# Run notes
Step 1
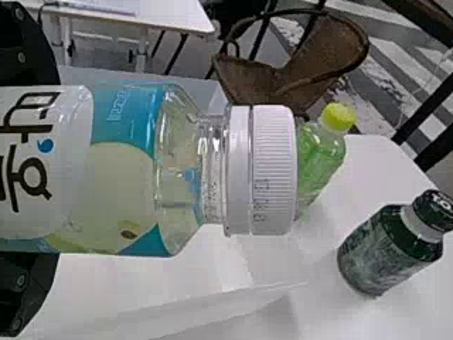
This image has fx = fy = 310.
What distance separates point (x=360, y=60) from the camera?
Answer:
about 122.3 cm
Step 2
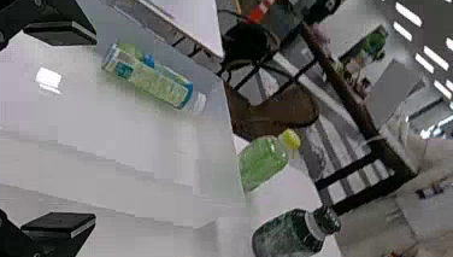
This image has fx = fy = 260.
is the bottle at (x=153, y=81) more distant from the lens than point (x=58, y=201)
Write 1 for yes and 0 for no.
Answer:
1
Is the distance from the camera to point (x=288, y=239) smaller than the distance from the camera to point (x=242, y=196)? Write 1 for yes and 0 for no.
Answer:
0
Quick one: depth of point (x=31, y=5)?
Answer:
about 9.9 cm
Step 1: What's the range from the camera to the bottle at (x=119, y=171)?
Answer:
about 8.8 cm
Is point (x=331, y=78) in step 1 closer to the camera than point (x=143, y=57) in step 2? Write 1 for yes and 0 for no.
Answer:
0
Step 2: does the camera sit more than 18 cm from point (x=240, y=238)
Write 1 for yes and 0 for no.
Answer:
1
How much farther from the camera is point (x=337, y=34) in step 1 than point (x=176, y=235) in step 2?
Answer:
104.2 cm
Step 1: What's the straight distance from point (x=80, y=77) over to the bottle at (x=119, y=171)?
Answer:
about 31.1 cm
